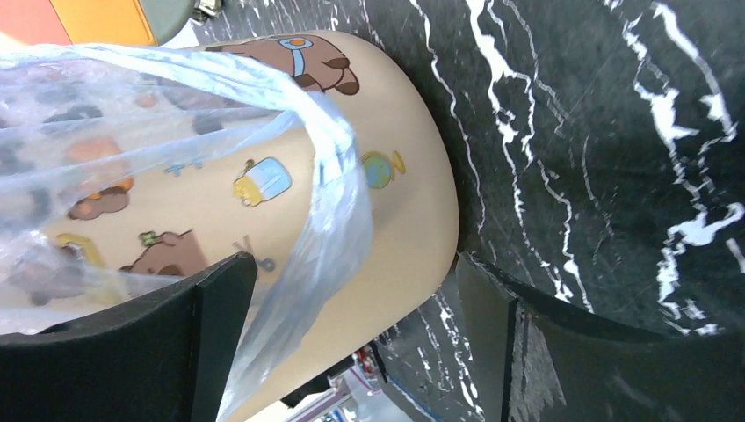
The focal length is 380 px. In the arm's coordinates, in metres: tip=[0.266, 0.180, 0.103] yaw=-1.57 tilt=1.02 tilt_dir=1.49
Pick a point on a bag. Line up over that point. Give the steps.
Bag: pixel (75, 149)
Spot straight below the gripper: (515, 180)
Gap right in the picture: about -0.074 m
Gap up in the picture: about 0.036 m
Picture right, in the arm's axes = (cos(yaw), sin(yaw)) = (cos(-1.57), sin(-1.57)) = (0.001, -1.000)
Picture up, in the arm's axes = (-sin(yaw), cos(yaw)) = (1.000, 0.001)
Move = gap right * picture right + gap up * picture up = -0.074 * (0.001, -1.000) + 0.036 * (1.000, 0.001) = (0.036, 0.074) m
Target = tip + move = (0.266, 0.180) + (0.036, 0.074) = (0.302, 0.254) m
Length of the move = sqrt(0.036^2 + 0.074^2) = 0.082 m
Lined up to begin with (within 0.02 m)? 0.082 >= 0.02, so no
